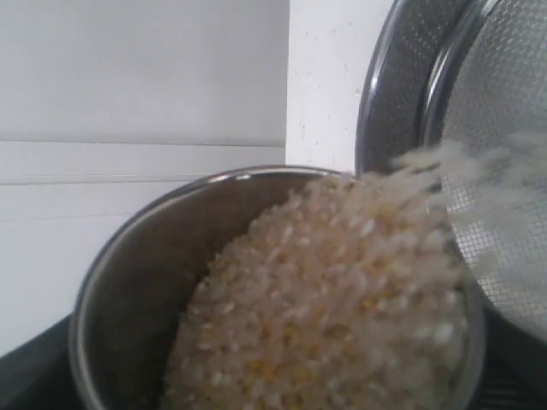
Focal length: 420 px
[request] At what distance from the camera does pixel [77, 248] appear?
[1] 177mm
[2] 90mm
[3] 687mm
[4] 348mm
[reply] [3]
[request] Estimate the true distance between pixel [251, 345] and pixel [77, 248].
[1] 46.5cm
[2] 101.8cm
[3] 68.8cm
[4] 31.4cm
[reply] [3]
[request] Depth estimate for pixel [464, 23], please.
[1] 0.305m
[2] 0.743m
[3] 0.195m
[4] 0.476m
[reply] [3]
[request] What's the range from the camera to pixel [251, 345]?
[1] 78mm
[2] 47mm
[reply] [1]
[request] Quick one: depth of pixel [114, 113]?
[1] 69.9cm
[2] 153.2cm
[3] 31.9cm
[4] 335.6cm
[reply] [1]
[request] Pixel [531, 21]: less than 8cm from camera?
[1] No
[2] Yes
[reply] [1]
